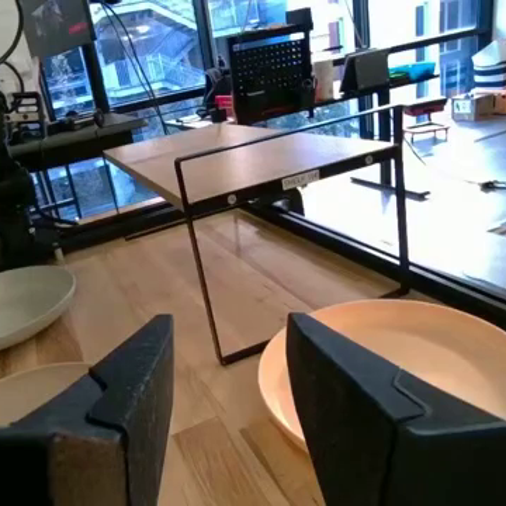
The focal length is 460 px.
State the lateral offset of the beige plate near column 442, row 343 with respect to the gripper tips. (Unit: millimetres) right: 190 mm
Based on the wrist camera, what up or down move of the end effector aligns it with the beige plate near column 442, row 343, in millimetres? down: 138 mm
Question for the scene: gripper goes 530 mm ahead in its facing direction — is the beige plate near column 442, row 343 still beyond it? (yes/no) no
